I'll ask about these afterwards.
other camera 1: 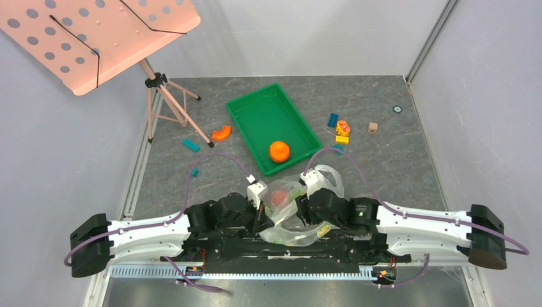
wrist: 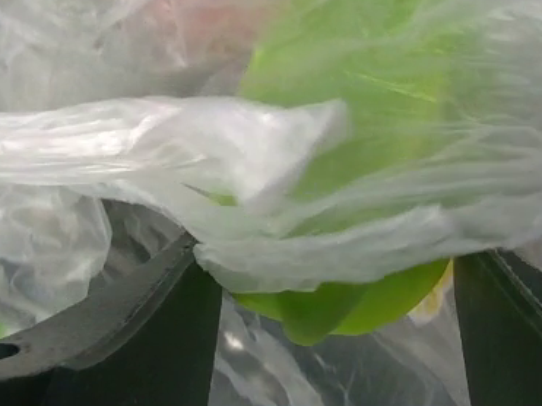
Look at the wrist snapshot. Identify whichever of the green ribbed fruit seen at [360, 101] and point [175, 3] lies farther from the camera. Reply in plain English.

Of the green ribbed fruit seen at [360, 101] and point [175, 3], the one sitting further away is point [175, 3].

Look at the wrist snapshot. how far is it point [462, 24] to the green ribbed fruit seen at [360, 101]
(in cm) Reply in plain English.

Measured point to point, point [462, 24] and the green ribbed fruit seen at [360, 101] are 3.1 cm apart.

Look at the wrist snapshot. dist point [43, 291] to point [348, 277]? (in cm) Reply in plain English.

The estimated distance from point [348, 277] to point [43, 291] is 12.2 cm.

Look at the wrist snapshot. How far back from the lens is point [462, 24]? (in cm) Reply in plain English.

The depth of point [462, 24] is 13.1 cm.

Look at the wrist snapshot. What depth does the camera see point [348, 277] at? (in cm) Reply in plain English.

The camera sees point [348, 277] at a depth of 12.0 cm.

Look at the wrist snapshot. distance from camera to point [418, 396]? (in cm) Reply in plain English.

From the look of it, point [418, 396] is 22.8 cm from the camera.

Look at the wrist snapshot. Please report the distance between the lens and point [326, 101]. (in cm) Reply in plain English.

From the look of it, point [326, 101] is 12.0 cm from the camera.

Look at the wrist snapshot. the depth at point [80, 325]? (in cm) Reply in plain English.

The depth of point [80, 325] is 9.0 cm.

